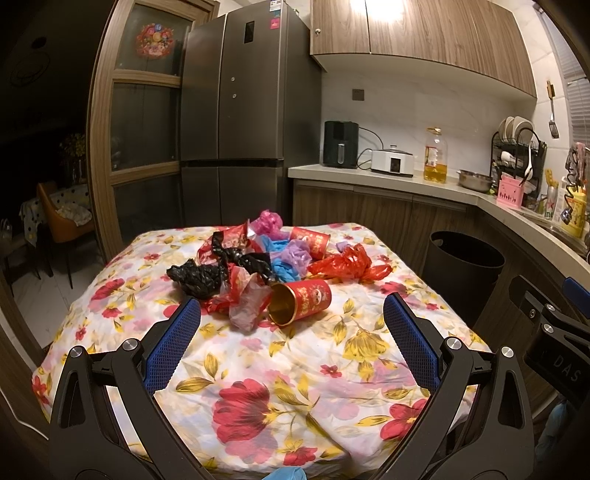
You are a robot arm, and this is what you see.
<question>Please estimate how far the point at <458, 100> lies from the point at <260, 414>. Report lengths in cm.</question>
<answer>I'd say 190.1 centimetres.</answer>
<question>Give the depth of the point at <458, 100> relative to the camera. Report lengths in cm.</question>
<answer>I'd say 105.7 centimetres.</answer>
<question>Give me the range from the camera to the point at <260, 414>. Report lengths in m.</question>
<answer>Looks like 0.191 metres.</answer>
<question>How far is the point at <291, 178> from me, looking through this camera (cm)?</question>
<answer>Depth: 120.8 centimetres.</answer>
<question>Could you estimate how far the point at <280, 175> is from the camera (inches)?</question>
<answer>Around 43.0 inches.</answer>
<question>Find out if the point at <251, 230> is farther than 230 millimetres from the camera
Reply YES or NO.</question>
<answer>YES</answer>
